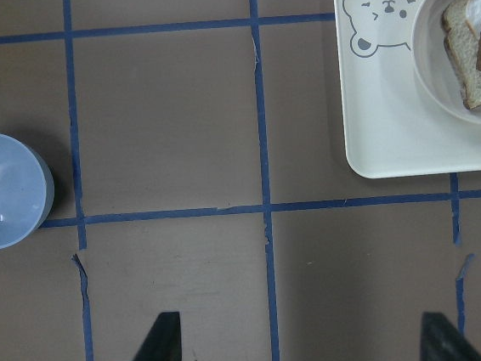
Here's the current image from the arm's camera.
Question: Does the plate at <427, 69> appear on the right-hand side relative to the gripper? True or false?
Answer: true

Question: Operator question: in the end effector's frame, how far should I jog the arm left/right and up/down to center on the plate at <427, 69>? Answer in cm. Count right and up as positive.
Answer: [18.8, 16.0]

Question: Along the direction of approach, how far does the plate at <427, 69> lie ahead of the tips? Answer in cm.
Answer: 36.4

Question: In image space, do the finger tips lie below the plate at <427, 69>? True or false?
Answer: true

